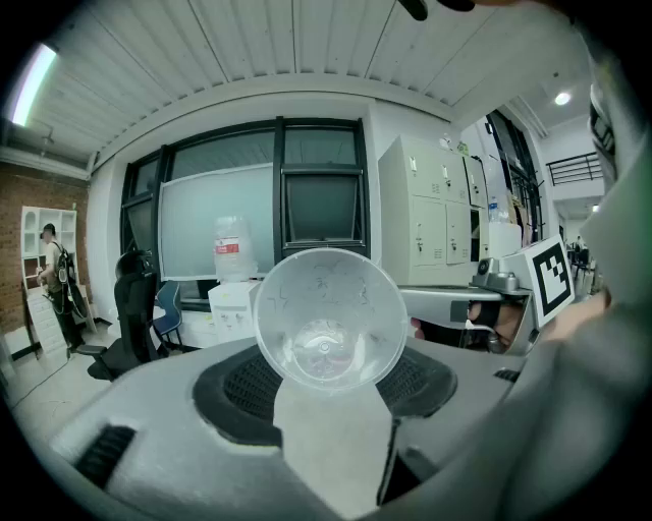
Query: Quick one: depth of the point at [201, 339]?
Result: Around 1.22 m.
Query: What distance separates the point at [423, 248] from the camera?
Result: Close to 0.89 m.
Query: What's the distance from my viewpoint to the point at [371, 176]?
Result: Somewhere near 1.39 m.
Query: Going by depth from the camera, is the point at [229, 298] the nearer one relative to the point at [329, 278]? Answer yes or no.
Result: no
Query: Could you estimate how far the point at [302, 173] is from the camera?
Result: About 1.44 m.
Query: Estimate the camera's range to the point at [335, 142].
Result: Its depth is about 1.57 m.
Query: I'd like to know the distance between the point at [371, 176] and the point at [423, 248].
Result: Best guess: 0.92 m.
